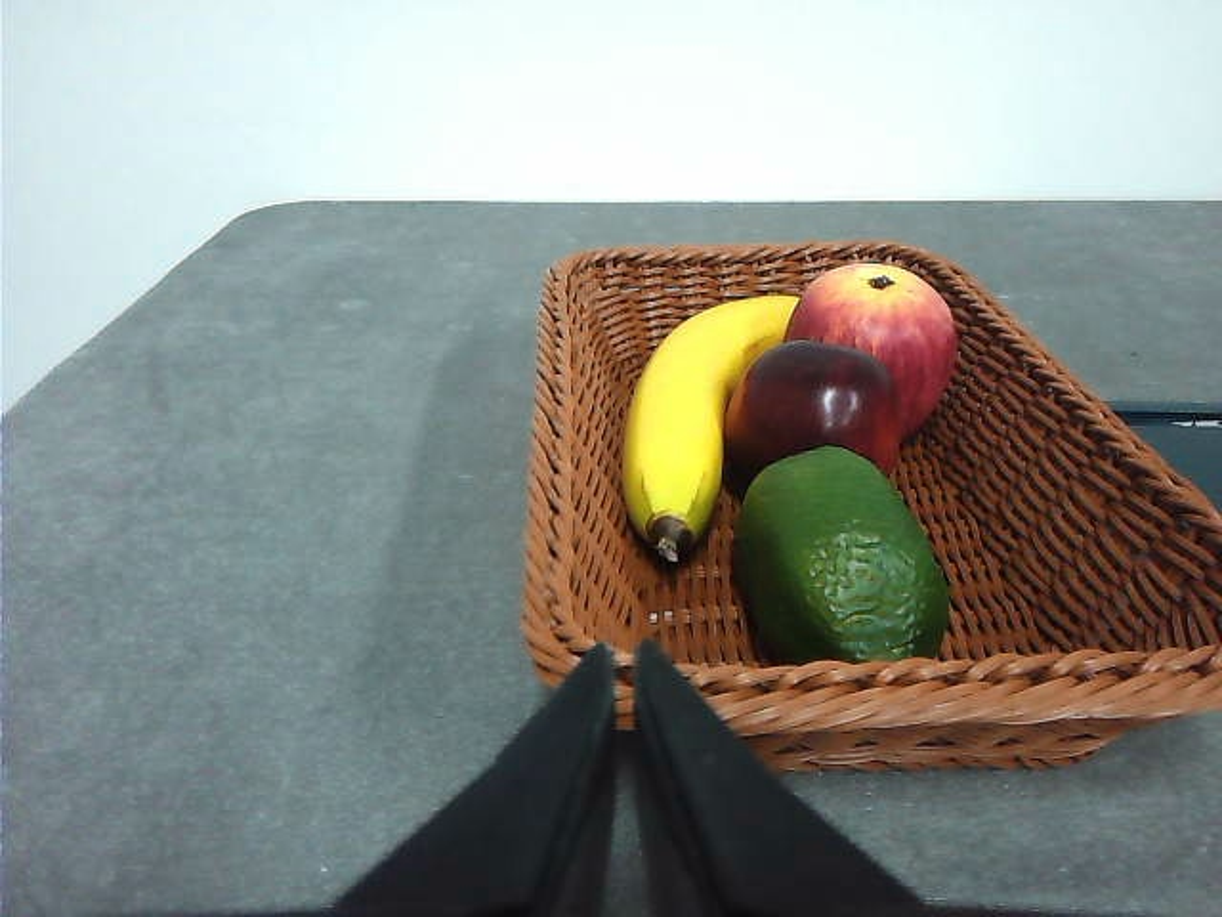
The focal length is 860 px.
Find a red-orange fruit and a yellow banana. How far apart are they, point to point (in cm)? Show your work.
Red-orange fruit: pixel (879, 325), depth: about 33.6 cm
Yellow banana: pixel (686, 409), depth: about 32.4 cm
Offset in the image plane: about 8.2 cm
Depth offset = 33.6 - 32.4 = 1.2 cm
Total distance = sqrt(offset in the image plane^2 + depth offset^2) = sqrt(8.2^2 + 1.2^2) = 8.3 cm
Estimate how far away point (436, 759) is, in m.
0.25
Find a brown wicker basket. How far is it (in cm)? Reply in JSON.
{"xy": [594, 575], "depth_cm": 25.2}
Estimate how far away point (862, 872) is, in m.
0.07
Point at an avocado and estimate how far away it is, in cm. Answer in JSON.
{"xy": [841, 558], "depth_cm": 23.6}
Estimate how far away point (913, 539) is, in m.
0.24
